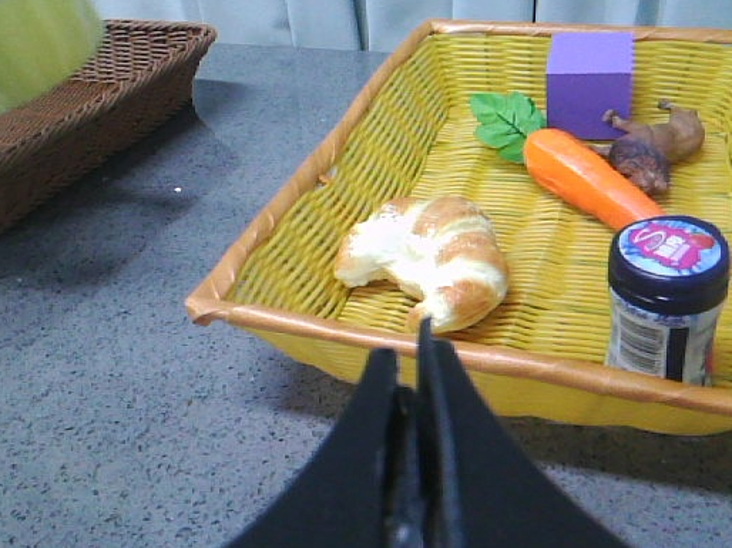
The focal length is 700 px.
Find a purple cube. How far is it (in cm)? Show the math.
Location: (590, 63)
Edges: (547, 85), (631, 85)
Apparent size = 631 - 547 = 84 px
True size: about 5.8 cm
Depth = focal length * true size / apparent size = 700 * 5.8 / 84 = 48.3 cm
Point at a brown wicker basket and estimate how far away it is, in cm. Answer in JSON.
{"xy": [10, 160], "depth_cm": 44.9}
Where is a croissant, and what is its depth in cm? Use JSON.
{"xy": [435, 248], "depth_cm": 36.9}
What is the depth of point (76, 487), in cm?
31.1
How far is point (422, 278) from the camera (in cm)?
36.8
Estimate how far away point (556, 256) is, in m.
0.427
